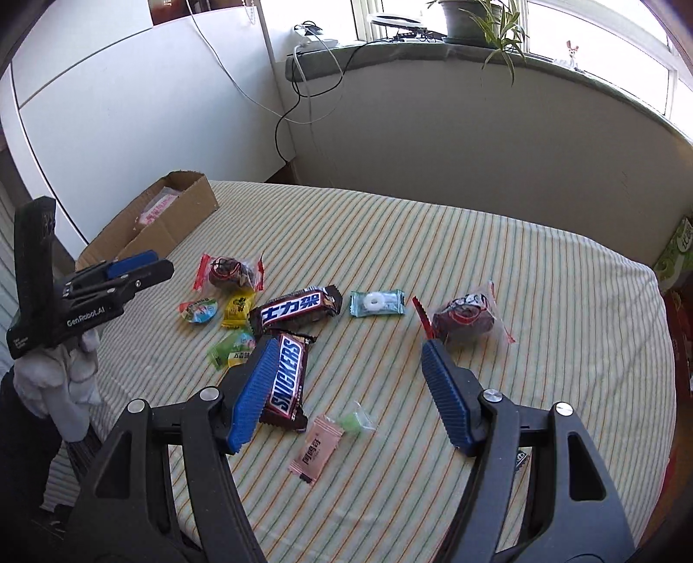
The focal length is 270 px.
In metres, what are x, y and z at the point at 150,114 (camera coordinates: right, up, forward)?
(-0.385, 0.313, 0.344)

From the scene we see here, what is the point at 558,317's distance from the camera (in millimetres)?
180

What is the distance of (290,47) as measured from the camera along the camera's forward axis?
55.6cm

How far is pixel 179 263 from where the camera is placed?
314mm

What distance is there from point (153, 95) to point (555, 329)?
27.71 inches

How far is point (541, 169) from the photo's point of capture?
440 mm

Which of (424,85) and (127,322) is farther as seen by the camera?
(424,85)

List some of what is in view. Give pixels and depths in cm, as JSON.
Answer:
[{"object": "striped sheet", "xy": [433, 260], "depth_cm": 25.0}]

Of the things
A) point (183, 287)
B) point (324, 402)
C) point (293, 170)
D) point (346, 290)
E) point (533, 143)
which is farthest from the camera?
point (293, 170)

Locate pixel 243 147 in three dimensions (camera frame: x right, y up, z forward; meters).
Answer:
(-0.265, 0.324, 0.595)

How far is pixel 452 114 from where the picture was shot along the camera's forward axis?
46.3 cm

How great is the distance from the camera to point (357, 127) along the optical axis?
1.907 ft

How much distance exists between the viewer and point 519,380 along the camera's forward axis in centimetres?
15.7

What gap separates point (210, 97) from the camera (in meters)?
0.449

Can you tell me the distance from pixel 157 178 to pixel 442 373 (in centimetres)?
58.1

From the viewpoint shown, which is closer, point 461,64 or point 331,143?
point 461,64

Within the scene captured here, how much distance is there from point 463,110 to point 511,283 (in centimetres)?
43.1

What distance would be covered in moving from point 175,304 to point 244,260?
101 millimetres
